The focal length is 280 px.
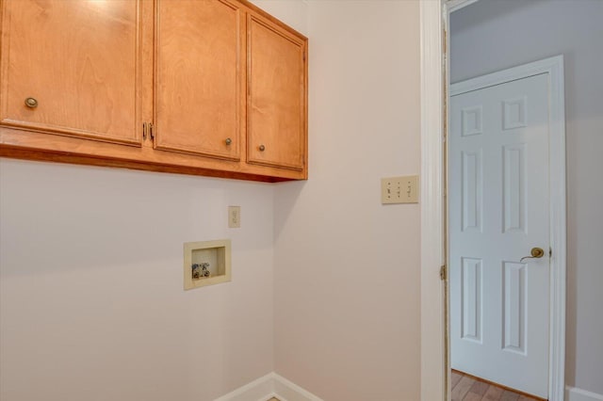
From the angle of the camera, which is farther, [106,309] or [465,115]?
[465,115]

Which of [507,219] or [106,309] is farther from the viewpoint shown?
[507,219]

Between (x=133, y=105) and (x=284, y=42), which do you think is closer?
(x=133, y=105)

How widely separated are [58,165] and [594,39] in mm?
2915

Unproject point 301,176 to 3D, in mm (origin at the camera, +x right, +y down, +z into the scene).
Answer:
(3, -144, 1691)

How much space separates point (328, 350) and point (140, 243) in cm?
115

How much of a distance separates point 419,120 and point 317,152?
59 cm

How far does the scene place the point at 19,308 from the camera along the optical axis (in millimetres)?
1034

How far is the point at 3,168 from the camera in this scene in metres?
1.01

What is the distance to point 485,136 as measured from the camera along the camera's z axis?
2076mm

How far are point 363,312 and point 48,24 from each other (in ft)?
5.52

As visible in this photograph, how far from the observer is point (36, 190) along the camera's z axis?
108cm

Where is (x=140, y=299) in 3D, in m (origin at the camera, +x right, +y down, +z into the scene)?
(-0.75, 0.47, 1.33)

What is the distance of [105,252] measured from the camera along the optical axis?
1228 millimetres

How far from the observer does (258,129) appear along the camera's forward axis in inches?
57.6

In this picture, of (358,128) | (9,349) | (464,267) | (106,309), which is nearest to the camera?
(9,349)

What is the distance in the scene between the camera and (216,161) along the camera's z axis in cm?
130

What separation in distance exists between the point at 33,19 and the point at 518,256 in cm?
269

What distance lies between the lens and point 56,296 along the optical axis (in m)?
1.11

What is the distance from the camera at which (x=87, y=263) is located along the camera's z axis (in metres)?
1.18

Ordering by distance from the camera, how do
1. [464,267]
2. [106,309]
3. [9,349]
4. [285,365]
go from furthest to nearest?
[464,267] > [285,365] > [106,309] > [9,349]

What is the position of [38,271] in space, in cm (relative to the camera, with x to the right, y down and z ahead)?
(-100, 27, 107)

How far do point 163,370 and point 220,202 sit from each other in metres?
0.88
